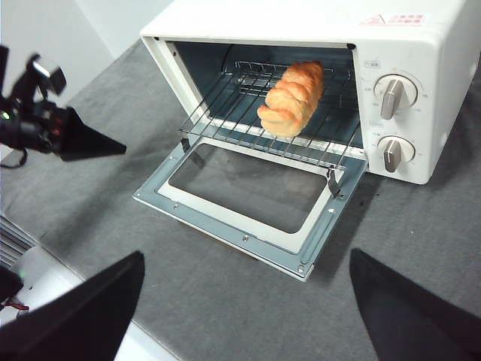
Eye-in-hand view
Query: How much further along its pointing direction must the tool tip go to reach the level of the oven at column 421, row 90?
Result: 7 inches
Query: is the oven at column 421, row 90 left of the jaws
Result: Nope
